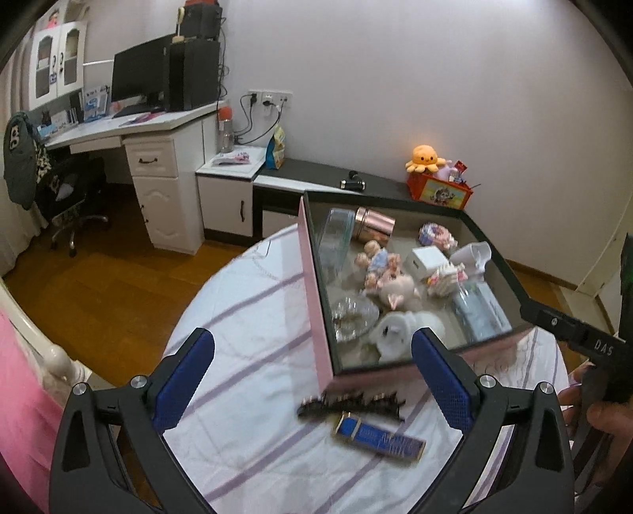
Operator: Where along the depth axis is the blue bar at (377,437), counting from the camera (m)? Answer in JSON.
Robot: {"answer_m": 0.147}
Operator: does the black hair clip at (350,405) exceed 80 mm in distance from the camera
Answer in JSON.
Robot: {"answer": true}
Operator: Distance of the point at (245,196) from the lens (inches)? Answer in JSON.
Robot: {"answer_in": 43.4}
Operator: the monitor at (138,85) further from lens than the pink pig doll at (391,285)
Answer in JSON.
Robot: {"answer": true}
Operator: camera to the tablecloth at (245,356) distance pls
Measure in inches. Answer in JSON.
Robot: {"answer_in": 7.7}
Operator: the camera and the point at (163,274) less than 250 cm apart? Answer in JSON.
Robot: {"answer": true}
